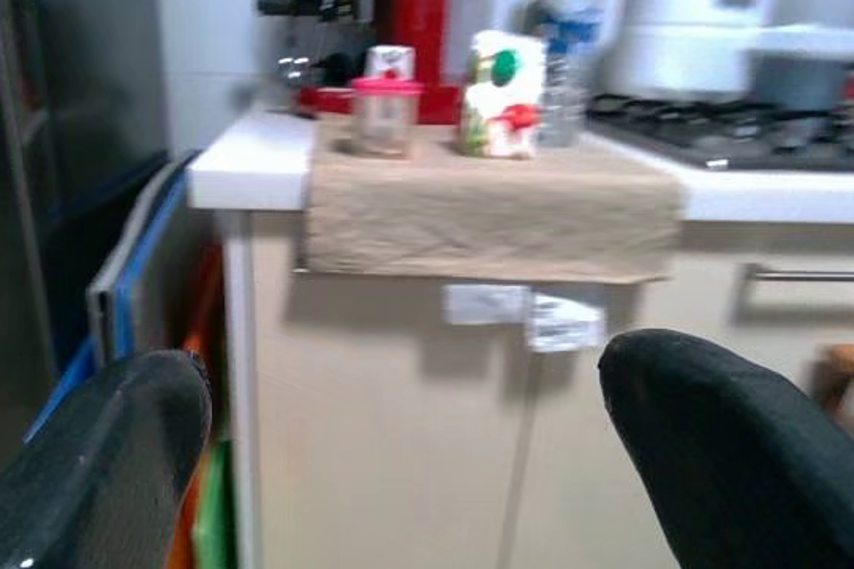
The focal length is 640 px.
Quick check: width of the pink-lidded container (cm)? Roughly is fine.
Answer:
6 centimeters
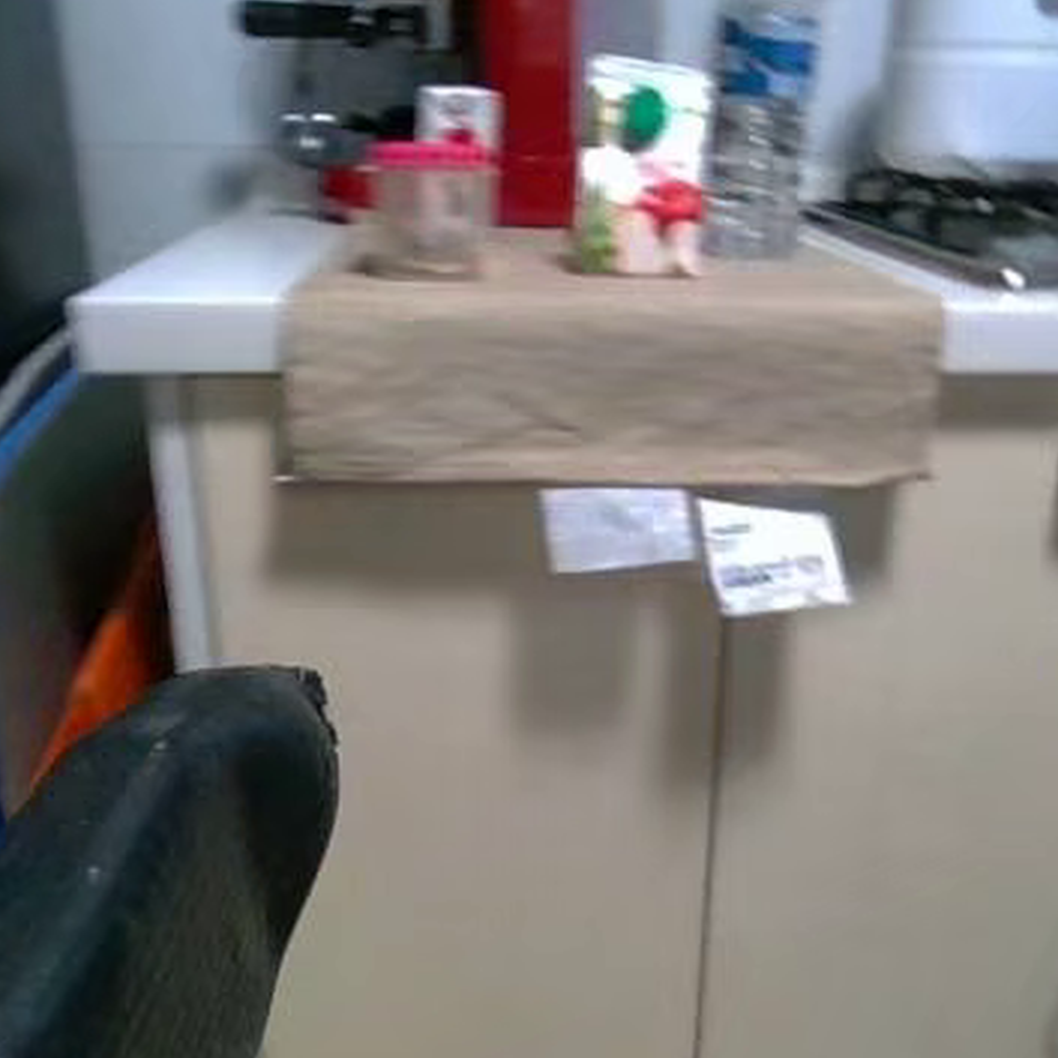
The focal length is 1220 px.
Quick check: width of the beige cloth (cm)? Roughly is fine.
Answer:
10 centimeters
